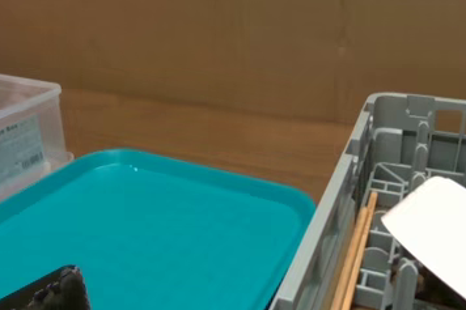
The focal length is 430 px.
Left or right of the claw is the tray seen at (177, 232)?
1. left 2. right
1.
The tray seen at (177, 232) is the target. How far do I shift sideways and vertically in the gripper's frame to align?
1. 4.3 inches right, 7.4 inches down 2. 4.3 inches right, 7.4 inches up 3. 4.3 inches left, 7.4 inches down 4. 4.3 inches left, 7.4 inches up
3.
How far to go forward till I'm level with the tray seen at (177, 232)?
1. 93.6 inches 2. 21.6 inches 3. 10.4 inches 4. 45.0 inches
3.
